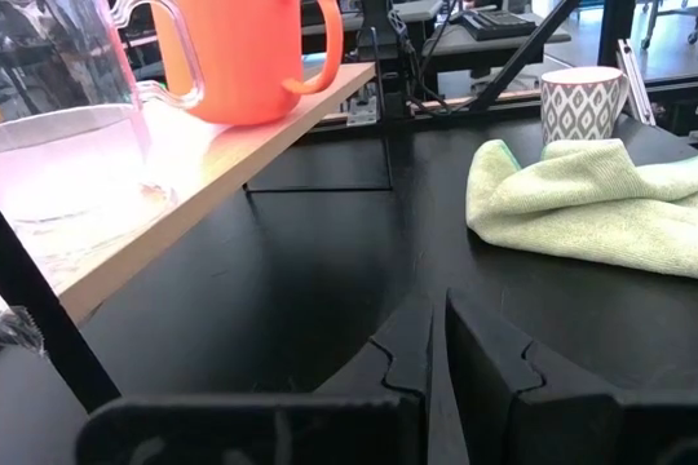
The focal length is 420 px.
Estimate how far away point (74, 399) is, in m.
0.284
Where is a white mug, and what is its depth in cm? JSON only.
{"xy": [582, 100], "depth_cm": 44.2}
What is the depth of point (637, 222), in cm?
34.4
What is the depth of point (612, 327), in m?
0.287
